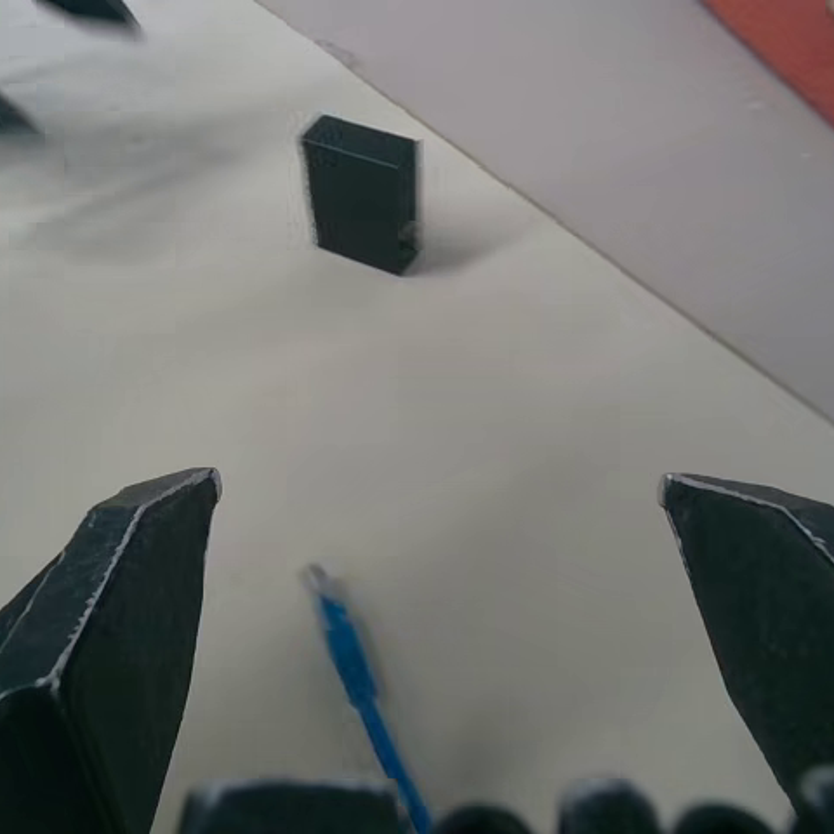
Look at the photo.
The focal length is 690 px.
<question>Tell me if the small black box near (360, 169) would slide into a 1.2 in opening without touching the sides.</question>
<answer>no</answer>
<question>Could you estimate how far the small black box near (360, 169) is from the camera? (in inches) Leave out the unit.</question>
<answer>9.6</answer>
